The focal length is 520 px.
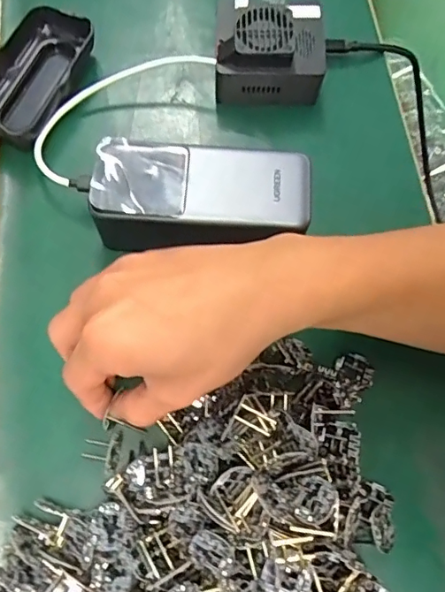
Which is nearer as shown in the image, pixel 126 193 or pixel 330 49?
pixel 126 193

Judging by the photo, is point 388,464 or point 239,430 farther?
point 388,464

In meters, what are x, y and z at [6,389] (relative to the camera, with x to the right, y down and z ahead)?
(-0.132, 0.057, 0.314)

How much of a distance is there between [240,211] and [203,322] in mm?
101

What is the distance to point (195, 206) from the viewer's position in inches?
12.03

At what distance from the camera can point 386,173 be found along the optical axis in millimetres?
470

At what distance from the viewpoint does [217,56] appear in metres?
0.360

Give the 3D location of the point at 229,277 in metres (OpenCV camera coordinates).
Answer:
(0.003, -0.009, 0.235)

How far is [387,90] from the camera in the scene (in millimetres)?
395

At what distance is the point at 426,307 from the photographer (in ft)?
0.894

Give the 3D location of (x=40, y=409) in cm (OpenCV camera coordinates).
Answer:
(-11.2, 7.0, 31.6)

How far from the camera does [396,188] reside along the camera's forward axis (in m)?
0.484

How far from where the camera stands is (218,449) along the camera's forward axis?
26.3 centimetres

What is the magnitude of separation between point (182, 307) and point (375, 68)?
280 millimetres

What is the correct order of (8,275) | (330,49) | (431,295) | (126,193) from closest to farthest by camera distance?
(431,295), (126,193), (8,275), (330,49)

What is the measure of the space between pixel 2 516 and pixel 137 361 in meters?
0.139

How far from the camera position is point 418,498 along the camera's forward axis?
30.5cm

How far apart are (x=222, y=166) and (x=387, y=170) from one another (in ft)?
0.711

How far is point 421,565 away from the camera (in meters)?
0.293

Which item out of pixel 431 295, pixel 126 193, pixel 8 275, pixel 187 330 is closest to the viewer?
pixel 187 330

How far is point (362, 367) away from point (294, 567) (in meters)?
0.125

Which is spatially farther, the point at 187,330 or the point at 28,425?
the point at 28,425

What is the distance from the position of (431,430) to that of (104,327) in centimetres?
21.1
